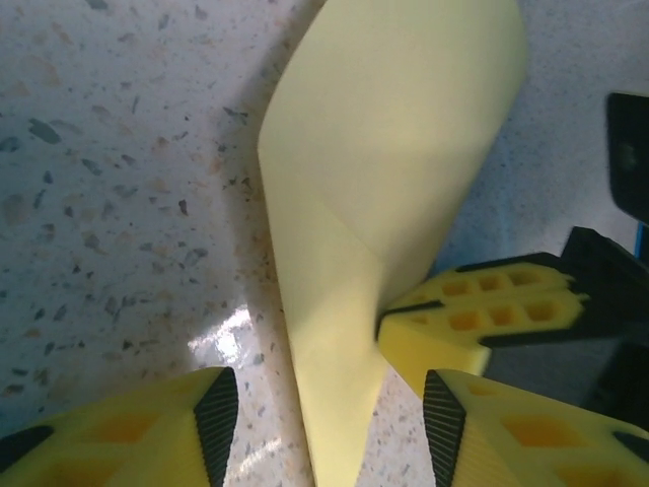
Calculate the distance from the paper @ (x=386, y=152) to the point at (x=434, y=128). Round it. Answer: 3 cm
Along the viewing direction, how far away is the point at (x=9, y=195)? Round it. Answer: 7 cm
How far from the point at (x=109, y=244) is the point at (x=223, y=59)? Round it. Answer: 5 cm
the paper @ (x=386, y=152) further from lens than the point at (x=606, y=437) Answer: Yes
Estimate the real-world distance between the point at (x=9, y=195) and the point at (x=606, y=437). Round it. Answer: 11 cm
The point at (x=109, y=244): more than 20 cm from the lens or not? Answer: No
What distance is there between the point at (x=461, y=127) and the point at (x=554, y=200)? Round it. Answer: 14 cm
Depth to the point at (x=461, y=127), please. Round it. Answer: 16 cm
